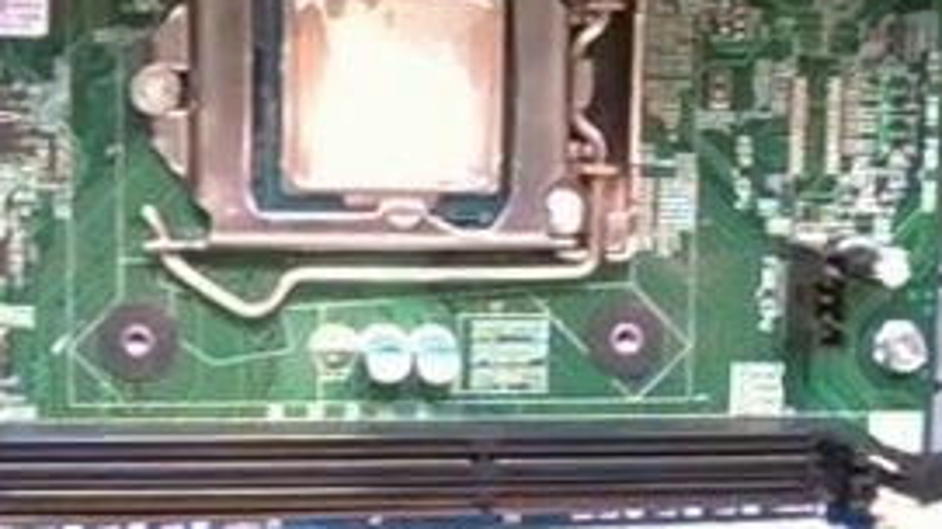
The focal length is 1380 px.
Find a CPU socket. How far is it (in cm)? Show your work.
Location: (377, 99)
Edge pixels: (151, 127), (638, 114)
Span in the image = √((638 − 151)² + (127 − 114)²) = 487 px
Real span ≈ 7.3 cm
Distance from the camera = focal length × real span / span in the image = 1380 × 7.3 / 487 = 20.7 cm
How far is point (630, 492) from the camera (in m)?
0.207
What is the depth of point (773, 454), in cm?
20.9
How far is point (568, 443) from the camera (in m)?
0.208
